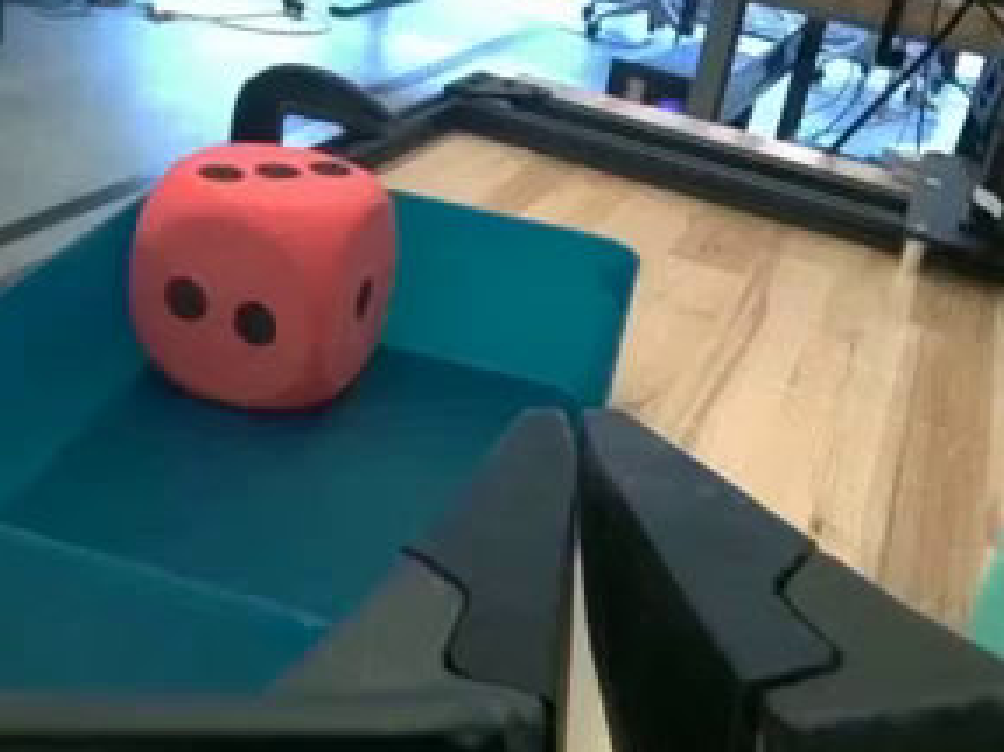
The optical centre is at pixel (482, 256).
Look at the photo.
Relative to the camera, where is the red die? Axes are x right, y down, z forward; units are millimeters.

(-73, -10, 392)

